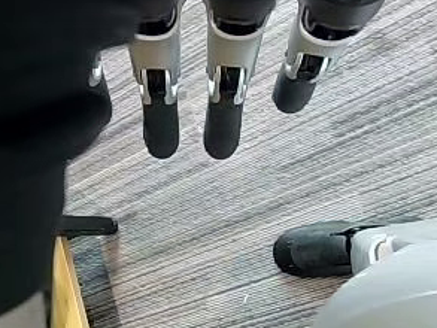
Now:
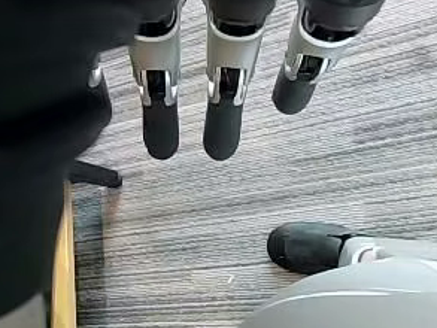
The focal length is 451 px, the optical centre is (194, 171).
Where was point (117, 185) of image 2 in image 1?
[114, 231]
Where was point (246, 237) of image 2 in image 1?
[252, 253]
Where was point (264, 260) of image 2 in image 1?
[274, 272]
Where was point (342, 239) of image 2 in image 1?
[346, 235]
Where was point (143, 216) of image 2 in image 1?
[146, 256]
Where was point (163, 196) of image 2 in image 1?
[161, 231]
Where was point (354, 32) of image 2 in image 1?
on the gripper
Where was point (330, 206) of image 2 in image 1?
[326, 204]
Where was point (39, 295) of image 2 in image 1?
on the gripper
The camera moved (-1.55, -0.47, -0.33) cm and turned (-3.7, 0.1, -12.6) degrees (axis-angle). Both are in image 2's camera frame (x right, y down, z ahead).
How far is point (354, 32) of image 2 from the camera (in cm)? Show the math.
Match in image 1: it moves with the camera, so can't triangulate
Estimated depth ~ 10.8 cm
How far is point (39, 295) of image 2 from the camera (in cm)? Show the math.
Match in image 1: it moves with the camera, so can't triangulate
Estimated depth ~ 7.4 cm
